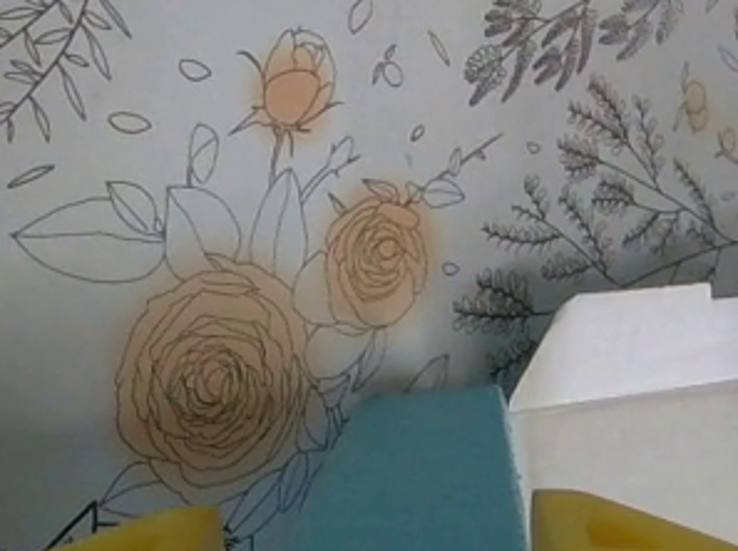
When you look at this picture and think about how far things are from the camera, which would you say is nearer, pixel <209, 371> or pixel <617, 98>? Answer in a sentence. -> Between pixel <209, 371> and pixel <617, 98>, the lens is nearest to pixel <209, 371>.
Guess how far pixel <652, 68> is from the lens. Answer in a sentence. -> Pixel <652, 68> is at a depth of 0.251 m.
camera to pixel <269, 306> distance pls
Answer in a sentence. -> The picture puts pixel <269, 306> at a depth of 0.179 m.
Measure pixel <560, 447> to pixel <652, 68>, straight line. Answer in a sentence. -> The 3D distance between pixel <560, 447> and pixel <652, 68> comes to 0.106 m.
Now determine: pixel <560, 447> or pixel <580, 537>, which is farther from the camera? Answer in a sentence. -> Comparing pixel <580, 537> and pixel <560, 447>, the more distant object is pixel <560, 447>.
